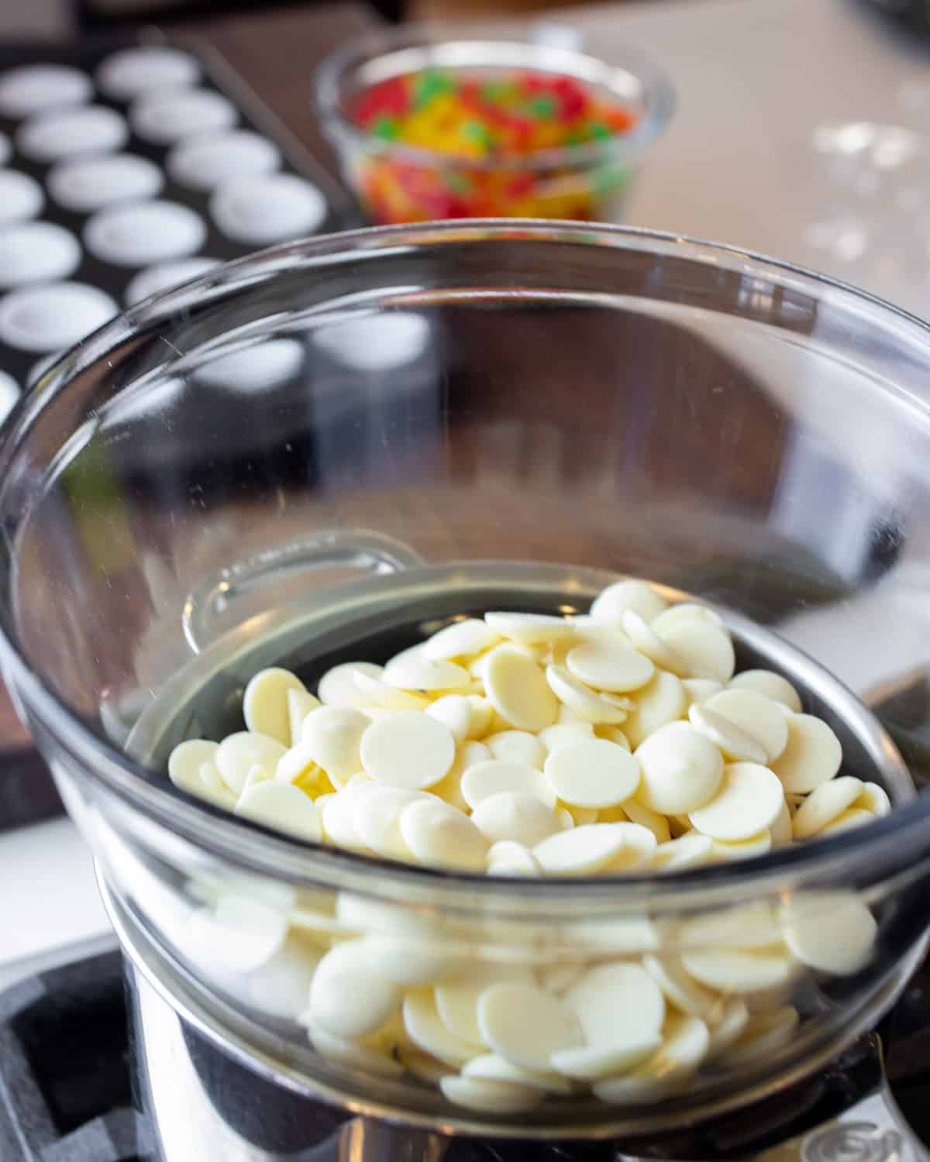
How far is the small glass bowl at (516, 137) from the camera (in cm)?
94.2
